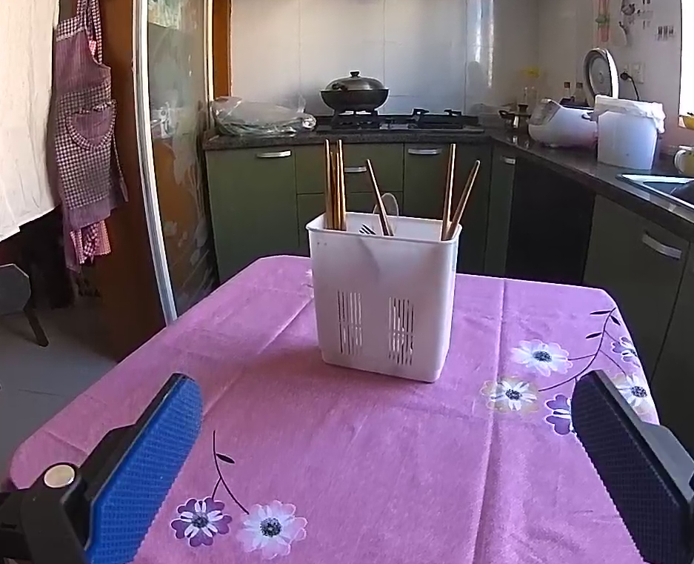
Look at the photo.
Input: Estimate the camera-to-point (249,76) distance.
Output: 2.25 metres or so.
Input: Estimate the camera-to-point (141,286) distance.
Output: 1.54 metres or so.
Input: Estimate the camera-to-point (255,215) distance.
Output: 2.03 metres or so.
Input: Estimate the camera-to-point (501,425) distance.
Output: 0.40 metres or so.
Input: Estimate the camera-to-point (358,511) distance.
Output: 0.32 metres or so.
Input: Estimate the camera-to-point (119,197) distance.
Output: 1.42 metres or so.
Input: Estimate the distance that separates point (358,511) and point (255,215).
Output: I'd say 1.82 metres.
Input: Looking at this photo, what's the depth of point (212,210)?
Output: Maybe 2.01 metres.
